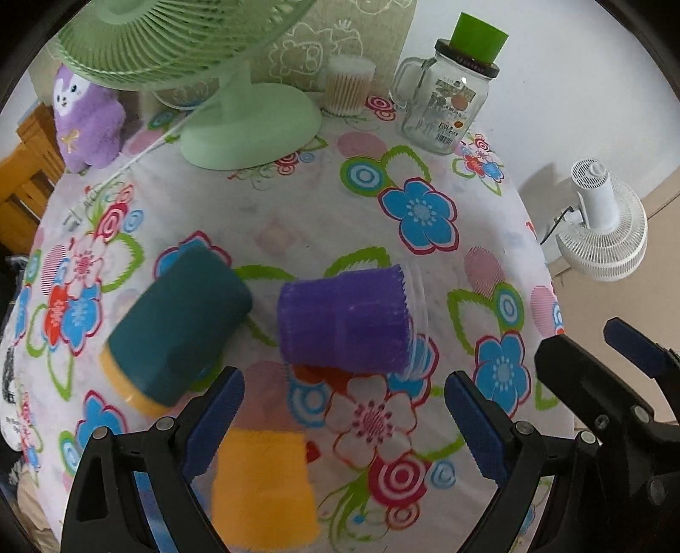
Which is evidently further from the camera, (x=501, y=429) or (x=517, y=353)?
(x=517, y=353)

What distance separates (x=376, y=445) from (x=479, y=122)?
0.530 m

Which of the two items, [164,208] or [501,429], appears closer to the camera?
[501,429]

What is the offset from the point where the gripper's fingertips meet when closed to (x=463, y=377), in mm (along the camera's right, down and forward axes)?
(52, 0, -31)

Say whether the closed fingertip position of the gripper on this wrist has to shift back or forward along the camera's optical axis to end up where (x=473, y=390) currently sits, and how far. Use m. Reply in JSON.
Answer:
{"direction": "back", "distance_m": 0.041}

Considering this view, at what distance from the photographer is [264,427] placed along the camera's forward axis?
6.42 inches

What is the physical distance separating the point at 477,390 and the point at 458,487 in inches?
5.95

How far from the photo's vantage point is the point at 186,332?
133 millimetres

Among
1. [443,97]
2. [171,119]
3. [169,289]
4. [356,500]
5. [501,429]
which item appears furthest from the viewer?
[171,119]

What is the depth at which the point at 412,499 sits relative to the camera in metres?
0.156

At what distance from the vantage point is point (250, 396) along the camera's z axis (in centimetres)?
16.9

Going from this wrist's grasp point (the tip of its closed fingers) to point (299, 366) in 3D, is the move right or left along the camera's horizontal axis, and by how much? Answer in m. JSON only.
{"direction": "left", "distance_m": 0.030}

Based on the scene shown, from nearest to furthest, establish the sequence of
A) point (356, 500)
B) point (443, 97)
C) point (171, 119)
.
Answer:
1. point (356, 500)
2. point (443, 97)
3. point (171, 119)

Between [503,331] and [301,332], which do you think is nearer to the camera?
[301,332]

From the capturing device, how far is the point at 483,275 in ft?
0.749

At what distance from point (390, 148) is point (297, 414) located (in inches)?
11.32

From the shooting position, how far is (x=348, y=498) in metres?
0.153

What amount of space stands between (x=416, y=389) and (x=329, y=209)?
6.65 inches

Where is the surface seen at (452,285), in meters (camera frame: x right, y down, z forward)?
(0.099, -0.010, 0.219)

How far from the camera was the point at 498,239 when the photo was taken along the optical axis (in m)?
0.248

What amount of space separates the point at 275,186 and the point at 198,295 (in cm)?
13.7

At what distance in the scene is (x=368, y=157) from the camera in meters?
0.255

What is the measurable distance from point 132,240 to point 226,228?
0.344 feet

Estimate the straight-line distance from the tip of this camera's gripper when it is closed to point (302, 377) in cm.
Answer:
6.0

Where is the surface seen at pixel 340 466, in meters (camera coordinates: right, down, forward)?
(-0.001, 0.123, 0.161)

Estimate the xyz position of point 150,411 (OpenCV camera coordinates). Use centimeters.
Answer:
(-11.7, 7.0, 11.6)

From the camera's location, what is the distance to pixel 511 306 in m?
0.224
